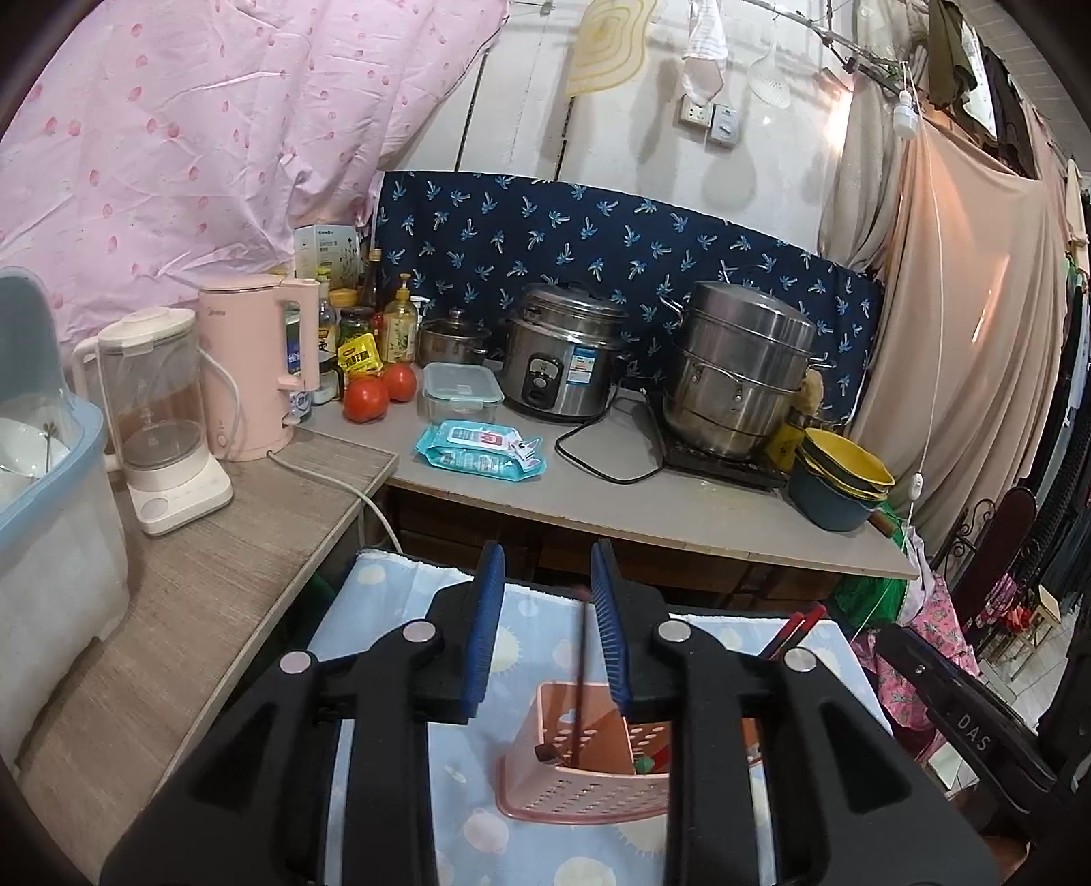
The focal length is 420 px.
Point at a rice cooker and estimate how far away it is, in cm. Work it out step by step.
Location: (566, 343)
Edge pixels: (509, 338), (617, 362)
Apparent size = √((617 − 509)² + (362 − 338)²) = 111 px
Actual size ≈ 23.0 cm
Distance = focal length × actual size ÷ apparent size = 420 × 23.0 ÷ 111 = 87.0 cm
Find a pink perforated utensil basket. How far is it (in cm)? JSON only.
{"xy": [604, 792], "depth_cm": 19.0}
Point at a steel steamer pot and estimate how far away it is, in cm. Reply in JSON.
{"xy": [744, 345], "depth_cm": 69.3}
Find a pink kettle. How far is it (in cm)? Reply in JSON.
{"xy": [247, 376], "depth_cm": 44.2}
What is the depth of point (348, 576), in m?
0.43
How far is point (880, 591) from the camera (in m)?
0.71
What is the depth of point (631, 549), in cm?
72.0
